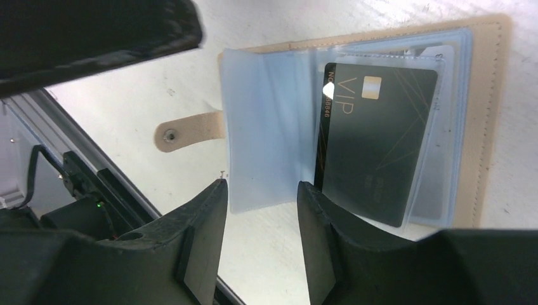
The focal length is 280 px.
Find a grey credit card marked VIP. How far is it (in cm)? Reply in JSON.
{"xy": [378, 98], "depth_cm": 14.0}
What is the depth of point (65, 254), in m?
0.033
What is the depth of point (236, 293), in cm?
27.0
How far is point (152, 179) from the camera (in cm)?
29.2
